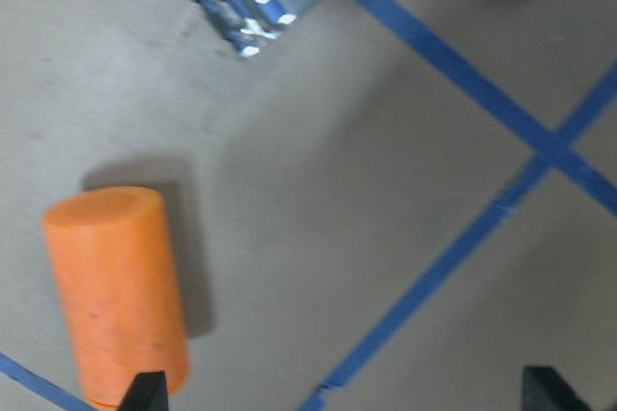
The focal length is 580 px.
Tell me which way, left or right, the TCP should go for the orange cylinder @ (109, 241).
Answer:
left
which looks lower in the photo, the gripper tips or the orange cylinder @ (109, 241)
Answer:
the gripper tips
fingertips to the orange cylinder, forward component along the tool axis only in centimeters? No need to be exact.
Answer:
6 centimeters
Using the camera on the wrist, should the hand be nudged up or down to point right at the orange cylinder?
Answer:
up
